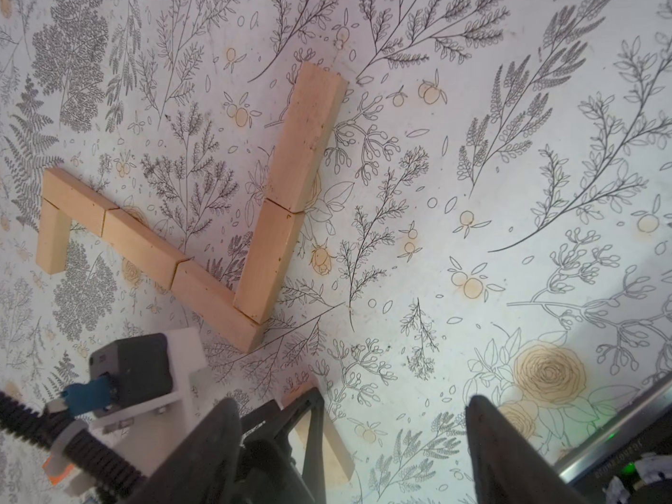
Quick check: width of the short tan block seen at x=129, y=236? 33 mm
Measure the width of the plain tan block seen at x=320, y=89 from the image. 32 mm
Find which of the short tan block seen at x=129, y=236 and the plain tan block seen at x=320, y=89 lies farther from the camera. The short tan block
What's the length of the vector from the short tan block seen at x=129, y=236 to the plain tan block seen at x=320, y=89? 218 mm
